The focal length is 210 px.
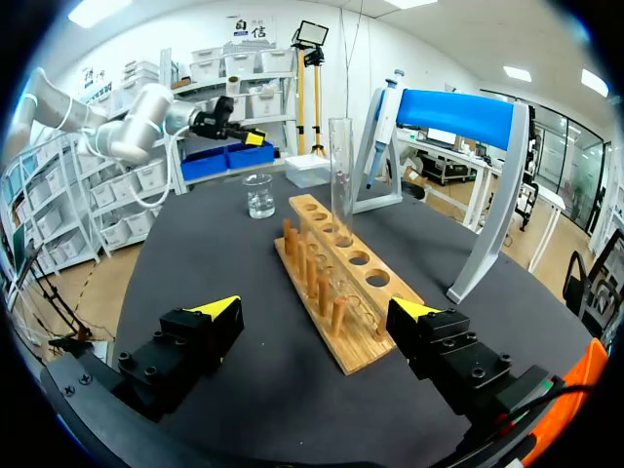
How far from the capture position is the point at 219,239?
1.231 ft

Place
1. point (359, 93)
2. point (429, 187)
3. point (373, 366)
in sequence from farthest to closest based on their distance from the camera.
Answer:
point (359, 93), point (429, 187), point (373, 366)

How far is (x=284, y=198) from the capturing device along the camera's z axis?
525 millimetres

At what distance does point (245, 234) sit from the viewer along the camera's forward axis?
387mm

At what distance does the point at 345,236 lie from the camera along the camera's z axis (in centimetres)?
21.0

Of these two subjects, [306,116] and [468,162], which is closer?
[468,162]

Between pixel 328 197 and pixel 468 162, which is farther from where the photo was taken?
pixel 468 162

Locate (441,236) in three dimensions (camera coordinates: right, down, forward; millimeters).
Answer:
(251, 18, 359)

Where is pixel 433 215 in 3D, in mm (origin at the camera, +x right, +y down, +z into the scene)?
(275, -27, 427)

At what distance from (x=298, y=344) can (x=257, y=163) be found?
1724mm

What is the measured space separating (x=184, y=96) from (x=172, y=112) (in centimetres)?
172.4

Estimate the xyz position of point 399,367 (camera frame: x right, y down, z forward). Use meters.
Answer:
(0.087, 0.145, 0.165)

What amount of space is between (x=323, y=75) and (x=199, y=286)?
2599 mm

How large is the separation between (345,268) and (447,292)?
0.568 ft

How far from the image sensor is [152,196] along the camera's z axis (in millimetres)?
1677

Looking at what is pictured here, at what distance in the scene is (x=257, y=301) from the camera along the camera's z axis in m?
0.251

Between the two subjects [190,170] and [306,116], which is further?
[306,116]

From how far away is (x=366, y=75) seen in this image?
7.183 ft

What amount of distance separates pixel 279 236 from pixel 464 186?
3.639 meters

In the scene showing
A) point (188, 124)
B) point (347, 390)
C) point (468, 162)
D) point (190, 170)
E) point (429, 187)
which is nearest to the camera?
point (347, 390)

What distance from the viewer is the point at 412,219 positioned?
416 mm

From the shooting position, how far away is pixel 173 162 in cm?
139.3

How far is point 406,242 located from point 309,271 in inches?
8.49
